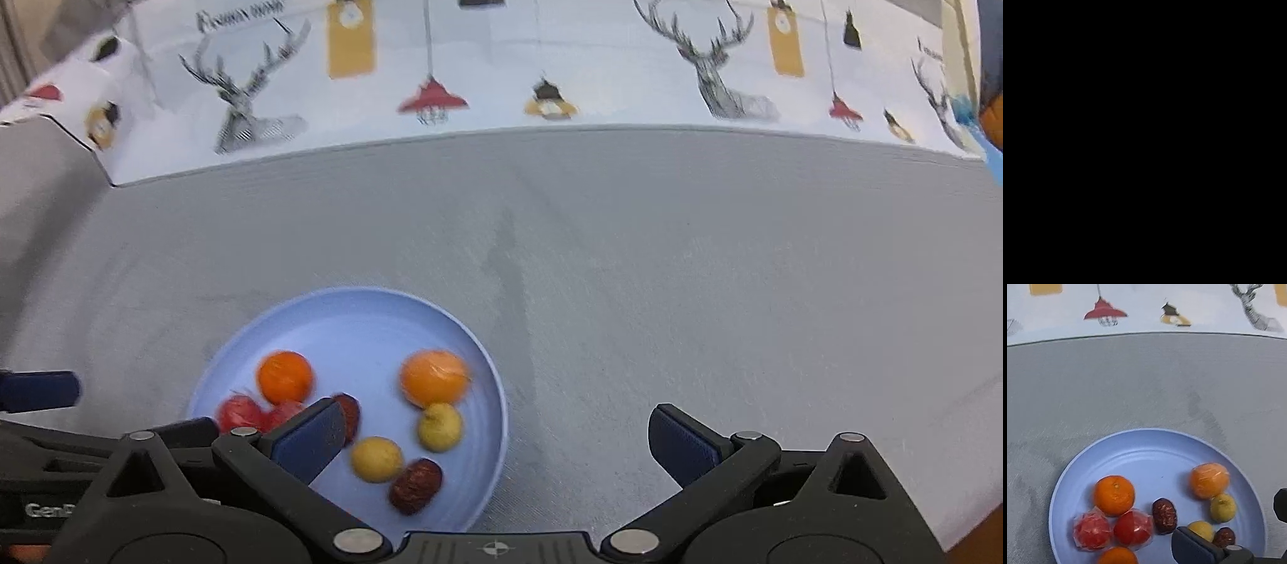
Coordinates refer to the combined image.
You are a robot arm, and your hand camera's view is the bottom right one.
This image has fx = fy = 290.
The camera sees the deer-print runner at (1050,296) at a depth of 47 centimetres.
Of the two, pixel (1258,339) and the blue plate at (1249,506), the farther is pixel (1258,339).
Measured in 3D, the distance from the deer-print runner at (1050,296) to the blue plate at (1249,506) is 46 centimetres.
